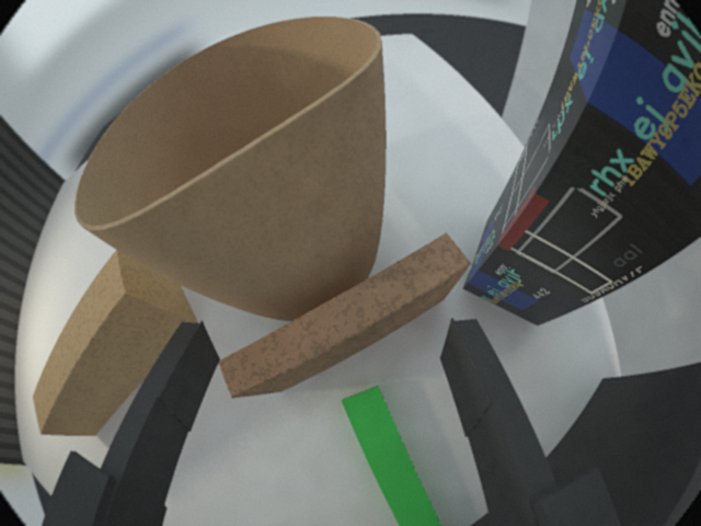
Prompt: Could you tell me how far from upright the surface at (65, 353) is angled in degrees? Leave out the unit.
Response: 90

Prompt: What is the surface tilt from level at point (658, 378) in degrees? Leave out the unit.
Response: 90

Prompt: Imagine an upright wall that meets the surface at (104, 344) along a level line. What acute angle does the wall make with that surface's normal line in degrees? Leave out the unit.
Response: 90

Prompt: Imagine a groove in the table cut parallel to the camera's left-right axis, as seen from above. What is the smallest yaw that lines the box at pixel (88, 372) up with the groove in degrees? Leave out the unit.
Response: 42

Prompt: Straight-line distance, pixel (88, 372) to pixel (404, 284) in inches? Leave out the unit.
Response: 9.1

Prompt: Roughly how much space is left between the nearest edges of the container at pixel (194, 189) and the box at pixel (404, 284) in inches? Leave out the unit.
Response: 0.3

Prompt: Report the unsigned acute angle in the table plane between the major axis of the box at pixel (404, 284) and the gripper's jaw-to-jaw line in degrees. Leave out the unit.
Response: 27

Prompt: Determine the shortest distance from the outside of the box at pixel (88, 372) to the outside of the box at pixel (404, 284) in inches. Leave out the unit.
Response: 2.9

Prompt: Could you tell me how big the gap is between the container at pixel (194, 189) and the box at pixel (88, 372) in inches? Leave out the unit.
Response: 1.5

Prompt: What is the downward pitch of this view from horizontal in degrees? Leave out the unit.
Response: 65

